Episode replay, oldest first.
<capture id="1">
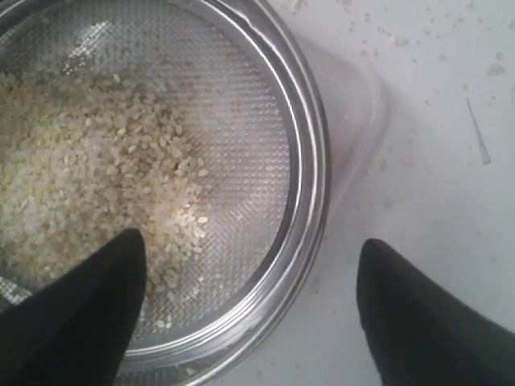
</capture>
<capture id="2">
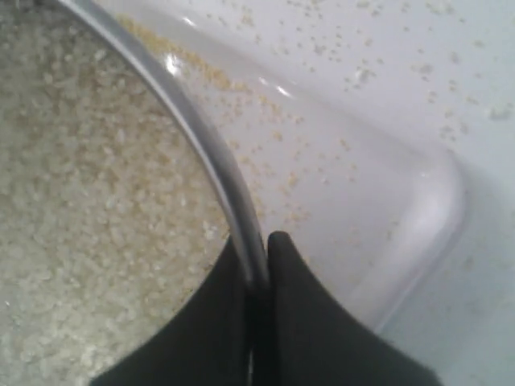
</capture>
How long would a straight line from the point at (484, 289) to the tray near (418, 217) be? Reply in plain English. Straight-line distance, the point at (484, 289) to the tray near (418, 217): 4.0 centimetres.
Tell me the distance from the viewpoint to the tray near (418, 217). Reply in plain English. In this image, the depth of the tray near (418, 217) is roughly 17.2 centimetres.
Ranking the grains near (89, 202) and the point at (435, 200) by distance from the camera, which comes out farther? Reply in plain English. For the grains near (89, 202) versus the point at (435, 200), the deeper object is the point at (435, 200).
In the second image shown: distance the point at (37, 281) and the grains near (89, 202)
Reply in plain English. The direct distance between the point at (37, 281) and the grains near (89, 202) works out to 3.0 centimetres.
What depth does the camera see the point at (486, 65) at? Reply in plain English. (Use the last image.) The point at (486, 65) has a depth from the camera of 16.3 centimetres.
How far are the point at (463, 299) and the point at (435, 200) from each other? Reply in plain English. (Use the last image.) distance from the point at (463, 299) to the point at (435, 200) is roughly 4.4 centimetres
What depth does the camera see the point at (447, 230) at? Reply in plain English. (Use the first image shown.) The point at (447, 230) has a depth from the camera of 22.5 centimetres.
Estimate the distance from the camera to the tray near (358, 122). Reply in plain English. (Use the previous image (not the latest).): The tray near (358, 122) appears at a camera distance of 21.7 centimetres.
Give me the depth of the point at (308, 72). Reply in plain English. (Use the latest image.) Measured from the camera, the point at (308, 72) is 17.6 centimetres away.
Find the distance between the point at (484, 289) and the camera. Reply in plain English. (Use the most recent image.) Relative to the camera, the point at (484, 289) sits at a depth of 17.0 centimetres.
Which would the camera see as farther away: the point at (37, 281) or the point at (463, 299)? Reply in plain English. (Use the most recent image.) Measured from the camera, the farther of the point at (37, 281) and the point at (463, 299) is the point at (463, 299).
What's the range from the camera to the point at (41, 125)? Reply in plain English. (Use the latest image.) The point at (41, 125) lies at roughly 11.6 centimetres from the camera.
